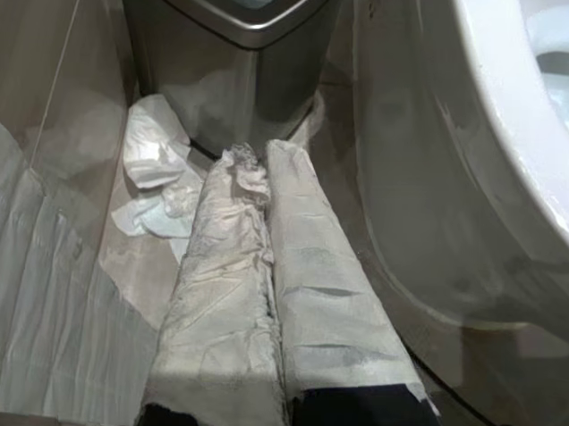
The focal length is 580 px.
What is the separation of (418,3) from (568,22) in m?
0.218

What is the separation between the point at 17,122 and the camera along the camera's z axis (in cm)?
44.6

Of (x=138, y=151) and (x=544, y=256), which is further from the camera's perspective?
(x=138, y=151)

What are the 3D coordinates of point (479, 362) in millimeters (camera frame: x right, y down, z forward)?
(232, 180, 752)

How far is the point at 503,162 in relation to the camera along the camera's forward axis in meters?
0.370

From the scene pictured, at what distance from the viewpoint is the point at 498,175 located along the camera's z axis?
0.377m

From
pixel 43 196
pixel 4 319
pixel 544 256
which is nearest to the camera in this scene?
pixel 4 319

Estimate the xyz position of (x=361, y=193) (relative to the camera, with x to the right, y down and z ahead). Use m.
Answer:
(0.101, -0.028, 0.813)

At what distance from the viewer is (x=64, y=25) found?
1.701ft

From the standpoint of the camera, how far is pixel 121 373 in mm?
475

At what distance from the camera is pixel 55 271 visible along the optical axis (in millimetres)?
292

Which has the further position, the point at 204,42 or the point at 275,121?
the point at 275,121

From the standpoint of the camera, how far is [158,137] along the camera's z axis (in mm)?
780

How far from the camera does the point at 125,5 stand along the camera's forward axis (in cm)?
62.1

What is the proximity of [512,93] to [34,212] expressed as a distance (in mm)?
291

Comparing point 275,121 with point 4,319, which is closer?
point 4,319

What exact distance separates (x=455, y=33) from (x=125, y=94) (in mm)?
510

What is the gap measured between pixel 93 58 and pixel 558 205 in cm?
48.0

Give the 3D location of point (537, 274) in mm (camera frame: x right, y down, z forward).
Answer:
(156, 38, 392)

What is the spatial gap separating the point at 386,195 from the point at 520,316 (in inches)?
7.93

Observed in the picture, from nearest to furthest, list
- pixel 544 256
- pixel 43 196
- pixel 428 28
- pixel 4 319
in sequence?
pixel 4 319 → pixel 43 196 → pixel 544 256 → pixel 428 28

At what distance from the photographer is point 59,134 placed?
1.785 feet

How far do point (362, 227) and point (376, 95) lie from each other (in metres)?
0.175
